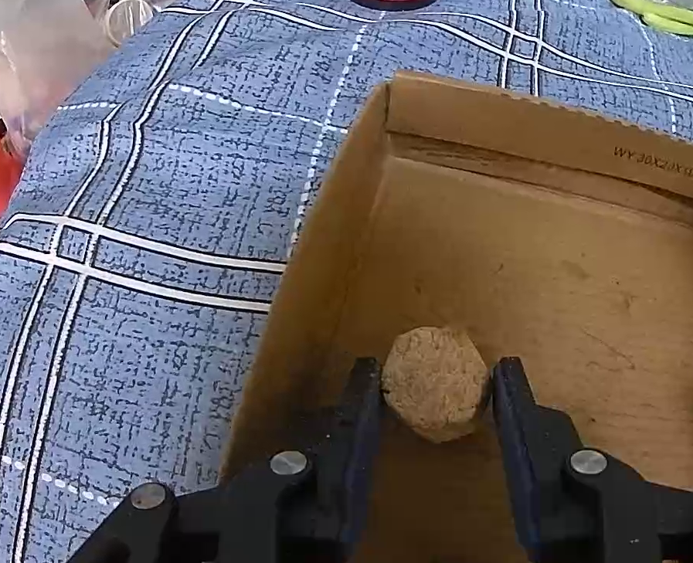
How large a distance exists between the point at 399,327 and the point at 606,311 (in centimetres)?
6.8

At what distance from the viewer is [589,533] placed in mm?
60

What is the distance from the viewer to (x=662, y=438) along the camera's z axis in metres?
0.118

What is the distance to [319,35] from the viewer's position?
0.199 m

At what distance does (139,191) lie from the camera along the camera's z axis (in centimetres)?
16.3

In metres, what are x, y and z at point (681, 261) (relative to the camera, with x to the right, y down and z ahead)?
(0.124, -0.006, 0.145)

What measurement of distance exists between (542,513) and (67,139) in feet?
0.689

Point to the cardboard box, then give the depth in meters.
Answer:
(317, 221), 0.118 meters

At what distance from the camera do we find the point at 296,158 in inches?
6.73

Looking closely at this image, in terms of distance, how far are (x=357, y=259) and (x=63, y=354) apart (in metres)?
0.105

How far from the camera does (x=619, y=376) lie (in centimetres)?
12.8

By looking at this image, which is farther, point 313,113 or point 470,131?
point 313,113

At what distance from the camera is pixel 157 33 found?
0.202 meters

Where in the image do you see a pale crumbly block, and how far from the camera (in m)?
(434, 384), 0.115 m

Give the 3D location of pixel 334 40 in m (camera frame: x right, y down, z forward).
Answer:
(-0.009, -0.108, 0.196)

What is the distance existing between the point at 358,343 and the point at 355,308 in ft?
0.037

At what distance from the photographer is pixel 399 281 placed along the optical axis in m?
0.148

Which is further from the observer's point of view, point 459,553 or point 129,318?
point 129,318

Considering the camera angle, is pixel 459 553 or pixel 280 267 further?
pixel 280 267
